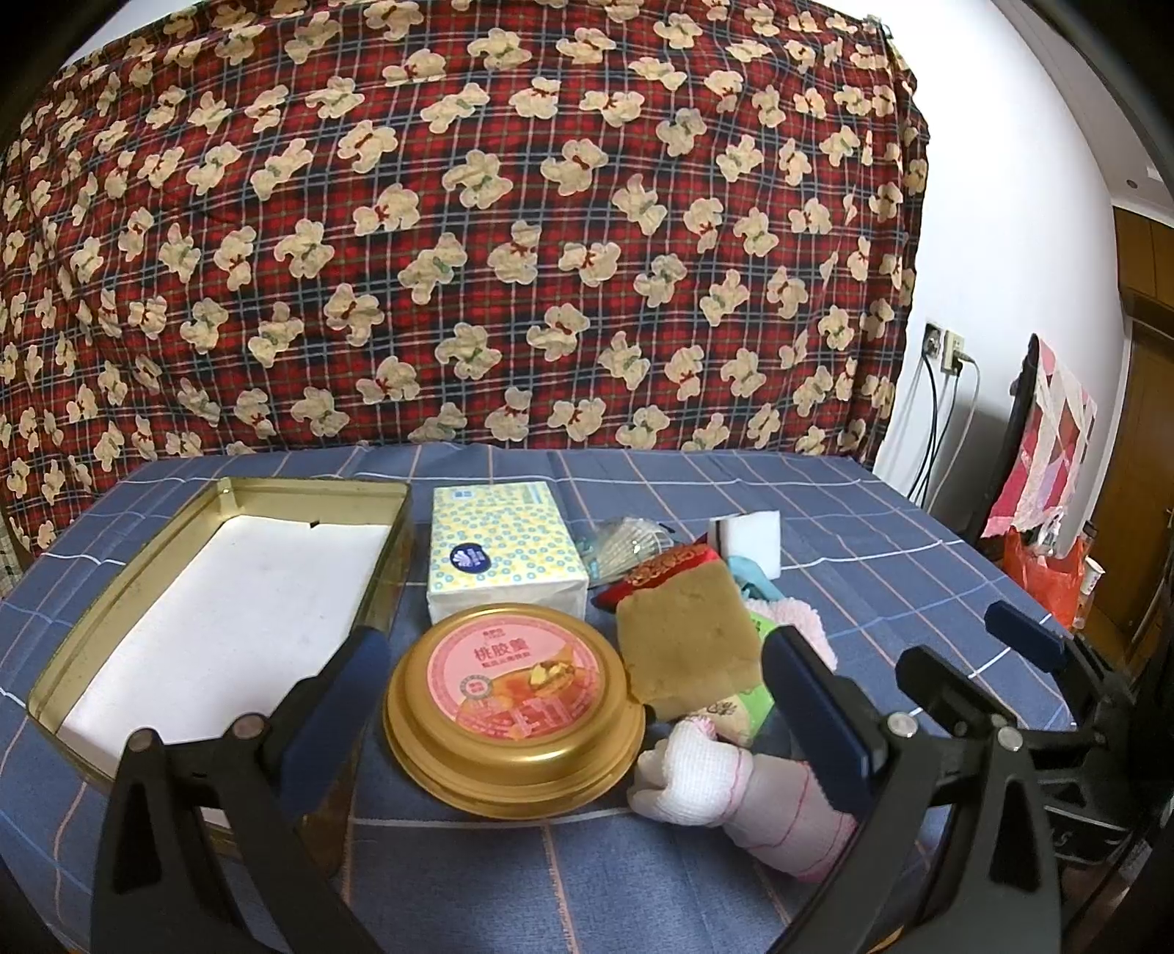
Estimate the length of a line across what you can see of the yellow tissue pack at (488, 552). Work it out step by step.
Real size ≈ 8.9 cm
Edge pixels: (430, 554), (576, 549)
Apparent size = √((576 - 430)² + (554 - 549)²) = 146 px
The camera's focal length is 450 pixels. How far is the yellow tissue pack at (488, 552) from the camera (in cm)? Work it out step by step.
Distance = focal length × real size / apparent size = 450 × 8.9 / 146 = 27.4 cm
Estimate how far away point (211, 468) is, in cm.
43.6
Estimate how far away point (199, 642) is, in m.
0.20
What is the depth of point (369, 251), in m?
0.40
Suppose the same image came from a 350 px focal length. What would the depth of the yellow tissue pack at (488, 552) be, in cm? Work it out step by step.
Distance = focal length × real size / apparent size = 350 × 8.9 / 146 = 21.3 cm
